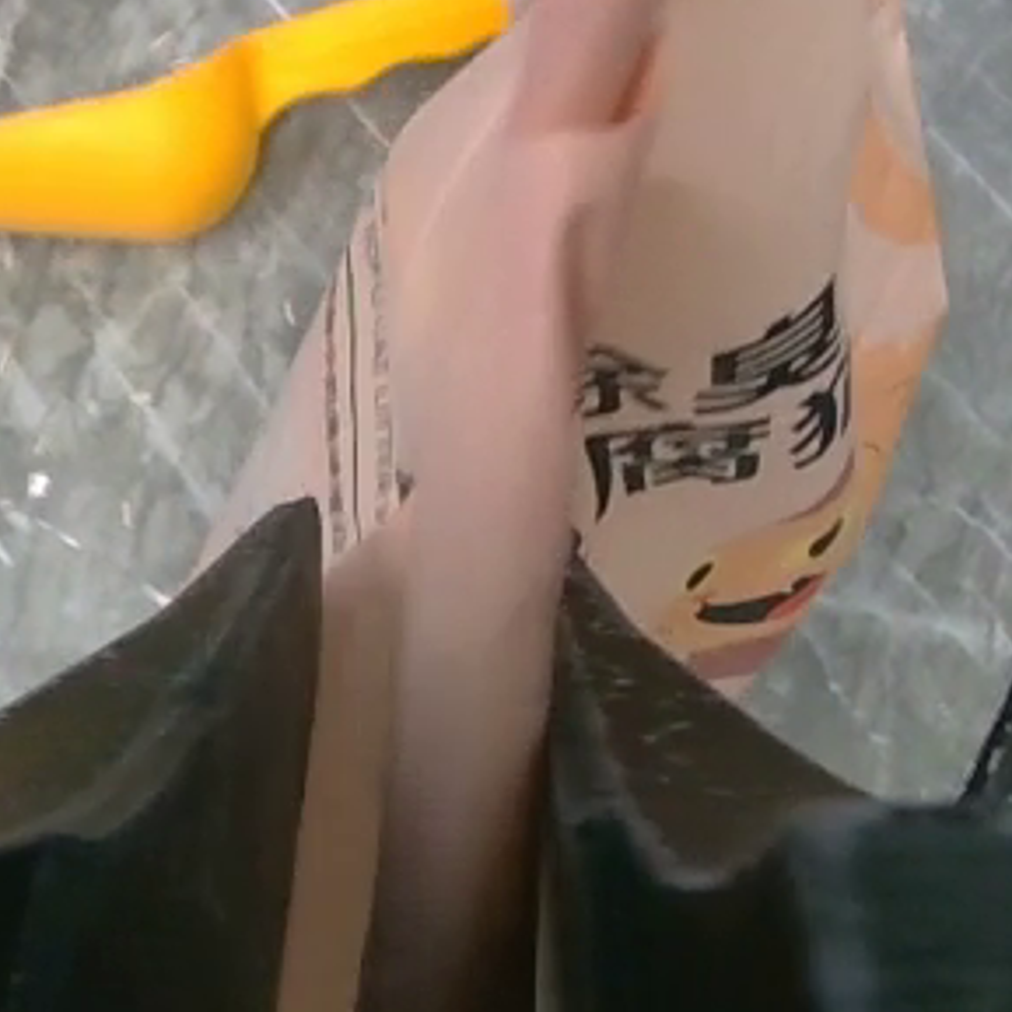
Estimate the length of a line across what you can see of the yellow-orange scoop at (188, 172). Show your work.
Real size ≈ 4.3 cm
Endpoints: (158, 81), (208, 230)
Apparent size = √((208 − 158)² + (230 − 81)²) = 157 px
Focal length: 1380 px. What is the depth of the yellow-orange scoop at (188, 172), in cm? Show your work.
Depth = focal length × real size ÷ apparent size = 1380 × 4.3 ÷ 157 = 37.8 cm
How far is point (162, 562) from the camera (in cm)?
37.5
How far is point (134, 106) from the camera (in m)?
0.37
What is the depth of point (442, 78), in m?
0.42
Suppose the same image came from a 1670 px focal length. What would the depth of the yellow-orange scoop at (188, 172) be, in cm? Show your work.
Depth = focal length × real size ÷ apparent size = 1670 × 4.3 ÷ 157 = 45.7 cm
